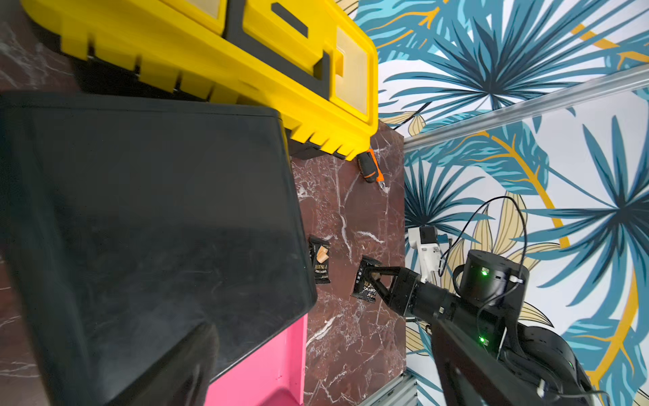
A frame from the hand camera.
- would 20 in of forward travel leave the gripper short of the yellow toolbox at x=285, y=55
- no
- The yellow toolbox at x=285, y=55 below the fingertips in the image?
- no
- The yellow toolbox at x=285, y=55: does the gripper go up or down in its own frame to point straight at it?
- up
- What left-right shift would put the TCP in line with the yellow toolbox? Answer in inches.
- left by 1.7 in
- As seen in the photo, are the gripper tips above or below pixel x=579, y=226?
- below
